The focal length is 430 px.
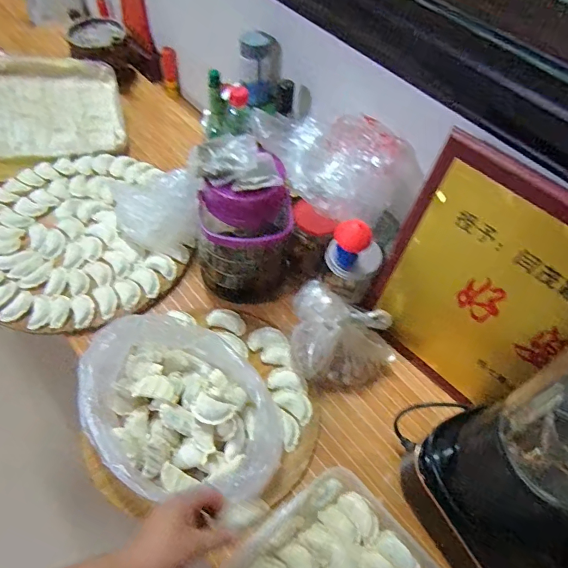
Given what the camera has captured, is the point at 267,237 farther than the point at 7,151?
No

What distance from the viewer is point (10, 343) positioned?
62.93 inches

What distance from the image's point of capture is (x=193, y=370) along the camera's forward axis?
0.668m

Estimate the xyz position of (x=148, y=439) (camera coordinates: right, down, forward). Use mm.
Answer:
(-189, 218, 574)

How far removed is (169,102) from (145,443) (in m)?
0.940

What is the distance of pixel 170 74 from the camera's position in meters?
1.151

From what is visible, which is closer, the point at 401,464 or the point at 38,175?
the point at 401,464

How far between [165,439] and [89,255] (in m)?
0.404

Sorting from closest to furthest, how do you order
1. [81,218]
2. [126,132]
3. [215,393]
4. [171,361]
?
[215,393] < [171,361] < [81,218] < [126,132]

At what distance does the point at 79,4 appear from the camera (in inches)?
54.21

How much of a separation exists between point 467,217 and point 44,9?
1.388 m

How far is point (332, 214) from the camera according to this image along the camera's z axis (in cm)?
65.3

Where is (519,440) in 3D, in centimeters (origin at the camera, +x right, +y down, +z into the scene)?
(25.8, 17.3, 46.9)

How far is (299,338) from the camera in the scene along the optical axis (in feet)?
2.145

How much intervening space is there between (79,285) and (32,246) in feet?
0.470

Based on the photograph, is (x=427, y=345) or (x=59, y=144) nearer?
(x=427, y=345)

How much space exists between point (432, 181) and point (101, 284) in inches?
22.30

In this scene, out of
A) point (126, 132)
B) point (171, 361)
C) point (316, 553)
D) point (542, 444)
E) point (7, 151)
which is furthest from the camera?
point (126, 132)

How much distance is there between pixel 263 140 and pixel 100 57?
71.8 cm

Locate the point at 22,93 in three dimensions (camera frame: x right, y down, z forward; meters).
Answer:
(-0.579, -0.415, 0.991)

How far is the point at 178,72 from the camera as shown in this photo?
115.5cm

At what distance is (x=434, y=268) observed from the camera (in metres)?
0.706

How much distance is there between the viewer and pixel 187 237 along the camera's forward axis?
0.820 metres
